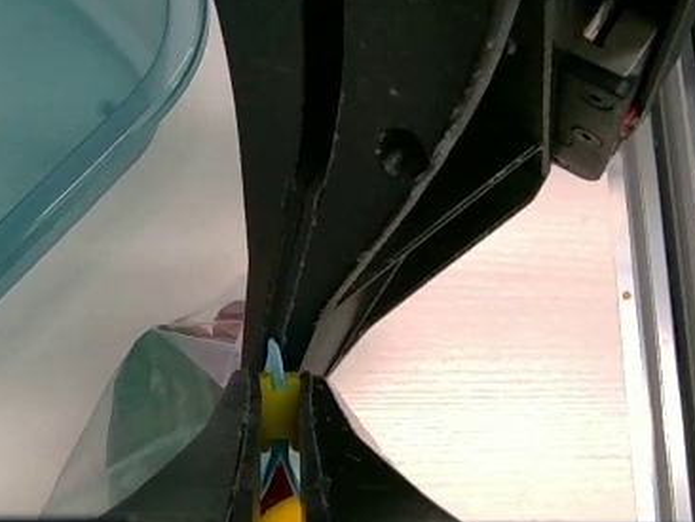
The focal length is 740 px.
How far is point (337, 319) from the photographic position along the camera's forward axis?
5.91 inches

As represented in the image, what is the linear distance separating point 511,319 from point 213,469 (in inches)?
11.03

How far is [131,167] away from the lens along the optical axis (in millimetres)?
360

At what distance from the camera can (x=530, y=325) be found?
358mm

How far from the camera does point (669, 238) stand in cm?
38.2

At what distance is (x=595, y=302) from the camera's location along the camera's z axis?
365mm

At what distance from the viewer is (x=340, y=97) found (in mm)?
117

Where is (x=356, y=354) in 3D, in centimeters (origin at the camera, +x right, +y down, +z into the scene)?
(0.4, 4.4, 34.5)

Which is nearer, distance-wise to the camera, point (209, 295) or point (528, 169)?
point (528, 169)

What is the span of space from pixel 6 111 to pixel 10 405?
147mm

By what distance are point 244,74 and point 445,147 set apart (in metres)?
0.04

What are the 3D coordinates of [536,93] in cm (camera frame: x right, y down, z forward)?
(2.9, -2.6, 11.9)

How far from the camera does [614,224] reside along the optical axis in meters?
0.38

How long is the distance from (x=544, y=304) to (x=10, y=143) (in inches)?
10.73

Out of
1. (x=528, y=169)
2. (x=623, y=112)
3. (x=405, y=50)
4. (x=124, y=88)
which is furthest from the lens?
(x=124, y=88)

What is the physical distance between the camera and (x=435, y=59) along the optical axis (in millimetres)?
91

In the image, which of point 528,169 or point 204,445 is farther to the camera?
point 528,169

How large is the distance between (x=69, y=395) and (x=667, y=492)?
10.93 inches

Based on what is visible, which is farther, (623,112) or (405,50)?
(623,112)

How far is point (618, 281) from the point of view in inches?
14.58

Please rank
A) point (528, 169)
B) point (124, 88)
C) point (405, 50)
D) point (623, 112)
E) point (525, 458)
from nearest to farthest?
point (405, 50), point (623, 112), point (528, 169), point (525, 458), point (124, 88)

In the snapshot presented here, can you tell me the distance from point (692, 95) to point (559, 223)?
0.348 ft

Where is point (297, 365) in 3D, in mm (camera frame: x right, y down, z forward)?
(-10, 21, 148)
